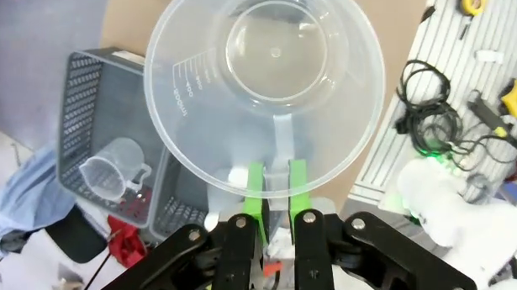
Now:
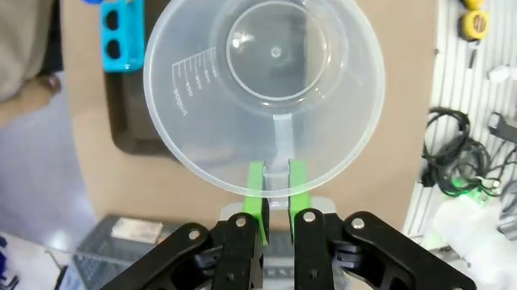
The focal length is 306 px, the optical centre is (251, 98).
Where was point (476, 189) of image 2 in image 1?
[445, 155]
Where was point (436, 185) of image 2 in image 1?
[409, 136]
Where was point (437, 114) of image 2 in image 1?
[423, 68]
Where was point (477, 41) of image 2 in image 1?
[472, 17]
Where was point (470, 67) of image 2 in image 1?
[460, 39]
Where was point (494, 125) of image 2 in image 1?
[473, 99]
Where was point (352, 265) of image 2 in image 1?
on the gripper
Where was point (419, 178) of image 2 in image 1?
[394, 124]
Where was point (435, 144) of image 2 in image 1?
[416, 94]
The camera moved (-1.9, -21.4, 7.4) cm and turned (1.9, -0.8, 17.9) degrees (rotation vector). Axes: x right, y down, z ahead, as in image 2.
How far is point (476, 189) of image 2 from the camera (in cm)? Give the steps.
Same point in image 1: (445, 155)
Lens distortion: too large to triangulate
Depth by eye ≈ 57.2 cm
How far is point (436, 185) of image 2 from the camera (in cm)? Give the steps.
Same point in image 1: (409, 136)
Lens distortion: too large to triangulate
Depth by eye ≈ 62.8 cm
